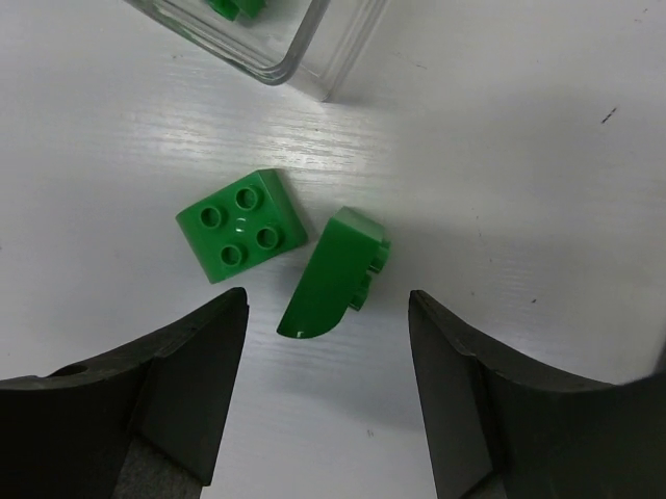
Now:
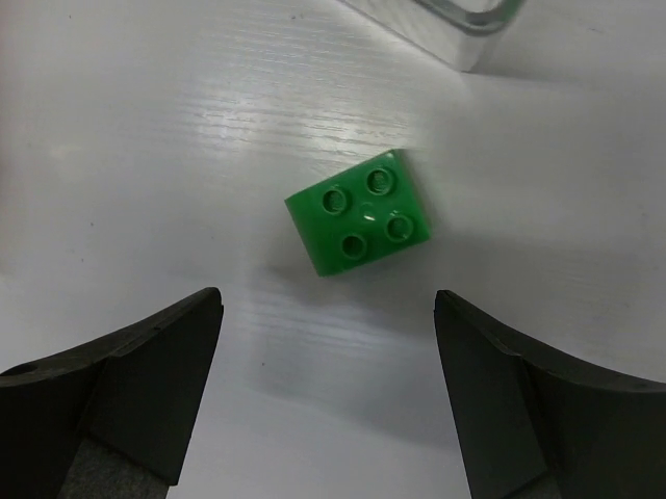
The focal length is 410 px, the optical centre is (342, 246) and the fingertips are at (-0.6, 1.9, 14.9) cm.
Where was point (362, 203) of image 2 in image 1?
[234, 217]
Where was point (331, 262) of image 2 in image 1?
[216, 270]
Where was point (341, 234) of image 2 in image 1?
[220, 246]
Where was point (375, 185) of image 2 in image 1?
[245, 201]
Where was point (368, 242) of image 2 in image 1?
[243, 251]
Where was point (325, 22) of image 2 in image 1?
[201, 60]
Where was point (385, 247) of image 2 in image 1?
[259, 255]
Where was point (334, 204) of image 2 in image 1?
[212, 219]
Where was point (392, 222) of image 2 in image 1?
[262, 233]
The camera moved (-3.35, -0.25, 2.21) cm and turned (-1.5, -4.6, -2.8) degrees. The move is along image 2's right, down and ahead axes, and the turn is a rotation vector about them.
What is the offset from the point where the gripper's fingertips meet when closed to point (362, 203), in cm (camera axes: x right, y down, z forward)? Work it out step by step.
In image 1: (234, 217)
Lens distortion: small
Corrected for the turn = (234, 217) rotated by (1.5, 4.6, 2.8) degrees = (270, 202)
Disparity in x = 270 - 362 = -92 px
Pixels from centre = 270 - 342 = -72 px
Depth = (focal length * move right - pixels from centre * move ahead) / disparity = (410 * (-3.35) - (-72) * 2.21) / (-92) = (-1373.5 - (-159.12)) / (-92) = -1214.38 / (-92) = 13.2 cm
Right of the camera = (x - centre x) * depth / focal length = (362 - 342) * 13.2 / 410 = 0.6 cm
Down from the camera = (y - centre y) * depth / focal length = (203 - 246) * 13.2 / 410 = -1.4 cm
Offset = (right, down, depth) - fingertips = (0.6, -1.4, 13.2) - (-0.6, 1.9, 14.9) = (1.2, -3.3, -1.7) cm
Is that point where the fingertips would close? no
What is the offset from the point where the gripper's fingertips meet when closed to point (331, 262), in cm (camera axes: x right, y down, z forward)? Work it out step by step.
In image 1: (216, 270)
Lens distortion: small
Corrected for the turn = (216, 270) rotated by (1.5, 4.6, 2.8) degrees = (251, 254)
Disparity in x = 251 - 331 = -80 px
Pixels from centre = 251 - 342 = -91 px
Depth = (focal length * move right - pixels from centre * move ahead) / disparity = (410 * (-3.35) - (-91) * 2.21) / (-80) = (-1373.5 - (-201.11)) / (-80) = -1172.39 / (-80) = 14.7 cm
Right of the camera = (x - centre x) * depth / focal length = (331 - 342) * 14.7 / 410 = -0.4 cm
Down from the camera = (y - centre y) * depth / focal length = (262 - 246) * 14.7 / 410 = 0.6 cm
Offset = (right, down, depth) - fingertips = (-0.4, 0.6, 14.7) - (-0.6, 1.9, 14.9) = (0.2, -1.3, -0.2) cm
Is that point where the fingertips would close? maybe
